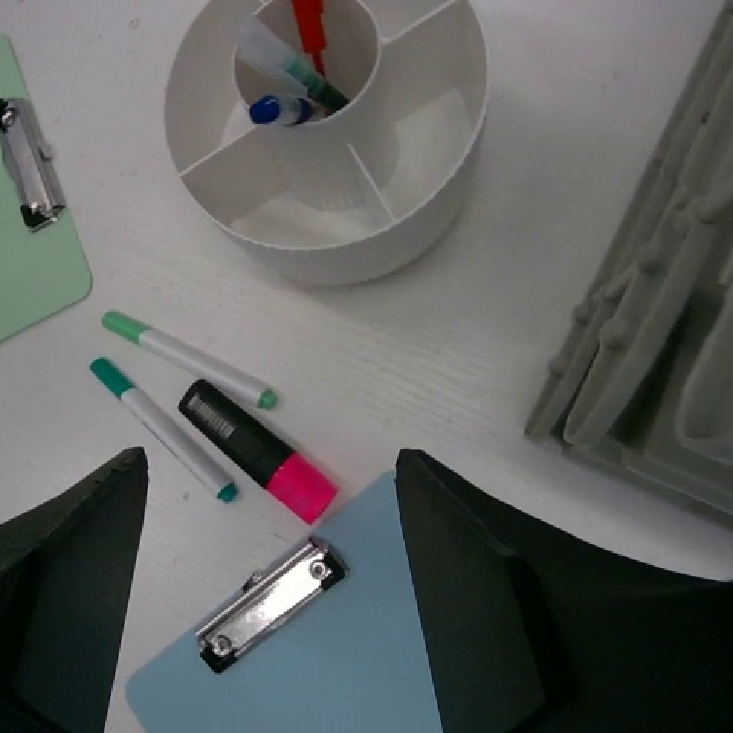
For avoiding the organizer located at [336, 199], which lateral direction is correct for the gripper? left
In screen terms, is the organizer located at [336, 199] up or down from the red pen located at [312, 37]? down
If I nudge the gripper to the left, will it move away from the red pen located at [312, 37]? yes
